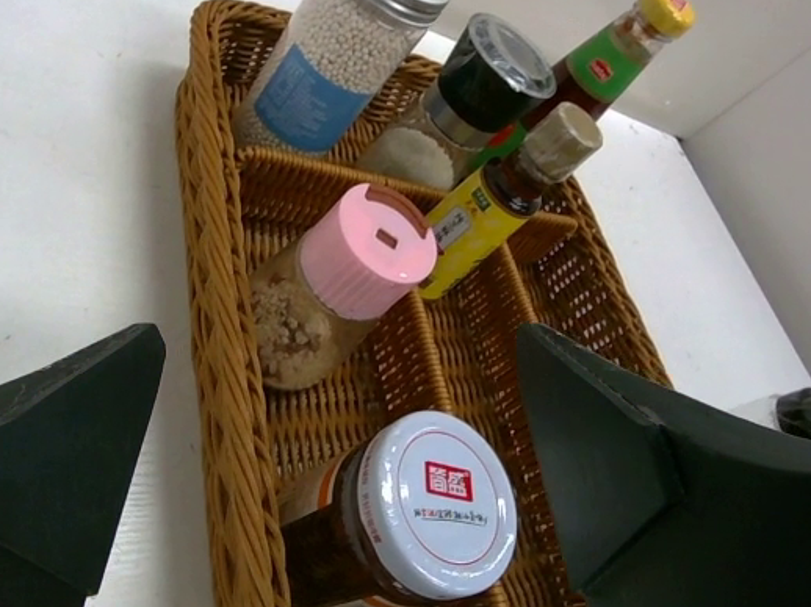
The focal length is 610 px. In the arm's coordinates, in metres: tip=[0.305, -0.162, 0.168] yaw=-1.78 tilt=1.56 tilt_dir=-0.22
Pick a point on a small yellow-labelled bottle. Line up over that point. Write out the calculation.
Small yellow-labelled bottle: pixel (497, 197)
Spot straight below the gripper: (154, 509)
Error right in the image ≈ 0.113 m
Error up in the image ≈ 0.141 m
Image right, in the arm's axes = (cos(yaw), sin(yaw)) = (cos(-1.78), sin(-1.78)) = (-0.208, -0.978)
Image up, in the arm's axes = (-sin(yaw), cos(yaw)) = (0.978, -0.208)
Move = error right × image right + error up × image up = 0.113 × (-0.208, -0.978) + 0.141 × (0.978, -0.208) = (0.114, -0.140) m
New position = tip + move = (0.305, -0.162) + (0.114, -0.140) = (0.419, -0.302) m
Length of the move = √(0.114² + (-0.140)²) = 0.181 m
Lined up before moving (within 0.02 m)? 0.181 ≥ 0.02, so no
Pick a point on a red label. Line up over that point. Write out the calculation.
Red label: pixel (448, 481)
Spot straight below the gripper: (154, 509)
Error right in the image ≈ 0.075 m
Error up in the image ≈ -0.006 m, ignoring height (the point only appears above the landing spot because of the viewpoint)
Image right, in the arm's axes = (cos(yaw), sin(yaw)) = (cos(-1.78), sin(-1.78)) = (-0.208, -0.978)
Image up, in the arm's axes = (-sin(yaw), cos(yaw)) = (0.978, -0.208)
Move = error right × image right + error up × image up = 0.075 × (-0.208, -0.978) + (-0.006) × (0.978, -0.208) = (-0.021, -0.072) m
New position = tip + move = (0.305, -0.162) + (-0.021, -0.072) = (0.284, -0.234) m
Length of the move = √((-0.021)² + (-0.072)²) = 0.075 m
Lined up before moving (within 0.02 m)? 0.075 ≥ 0.02, so no
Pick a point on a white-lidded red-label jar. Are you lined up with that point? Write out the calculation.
White-lidded red-label jar: pixel (403, 523)
Spot straight below the gripper: (154, 509)
Error right in the image ≈ 0.055 m
Error up in the image ≈ -0.023 m
Image right, in the arm's axes = (cos(yaw), sin(yaw)) = (cos(-1.78), sin(-1.78)) = (-0.208, -0.978)
Image up, in the arm's axes = (-sin(yaw), cos(yaw)) = (0.978, -0.208)
Move = error right × image right + error up × image up = 0.055 × (-0.208, -0.978) + (-0.023) × (0.978, -0.208) = (-0.034, -0.049) m
New position = tip + move = (0.305, -0.162) + (-0.034, -0.049) = (0.271, -0.211) m
Length of the move = √((-0.034)² + (-0.049)²) = 0.060 m
Lined up (within 0.02 m)? 0.060 ≥ 0.02, so no
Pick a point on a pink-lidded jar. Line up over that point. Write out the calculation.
Pink-lidded jar: pixel (326, 288)
Spot straight below the gripper: (154, 509)
Error right in the image ≈ 0.029 m
Error up in the image ≈ 0.065 m
Image right, in the arm's axes = (cos(yaw), sin(yaw)) = (cos(-1.78), sin(-1.78)) = (-0.208, -0.978)
Image up, in the arm's axes = (-sin(yaw), cos(yaw)) = (0.978, -0.208)
Move = error right × image right + error up × image up = 0.029 × (-0.208, -0.978) + 0.065 × (0.978, -0.208) = (0.058, -0.042) m
New position = tip + move = (0.305, -0.162) + (0.058, -0.042) = (0.363, -0.204) m
Length of the move = √(0.058² + (-0.042)²) = 0.072 m
Lined up before moving (within 0.02 m)? 0.072 ≥ 0.02, so no
